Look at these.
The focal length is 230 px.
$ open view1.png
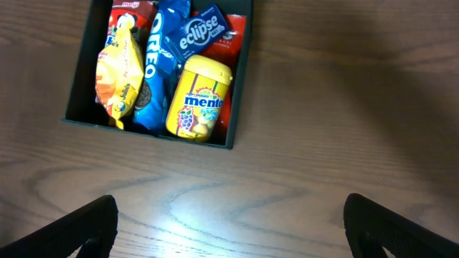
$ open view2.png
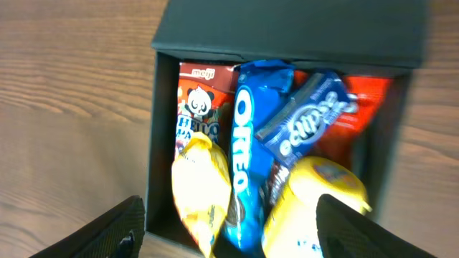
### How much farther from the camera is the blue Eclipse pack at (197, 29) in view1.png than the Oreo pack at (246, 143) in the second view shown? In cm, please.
12.2 centimeters

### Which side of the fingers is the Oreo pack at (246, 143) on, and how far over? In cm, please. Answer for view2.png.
Right 1.6 centimeters

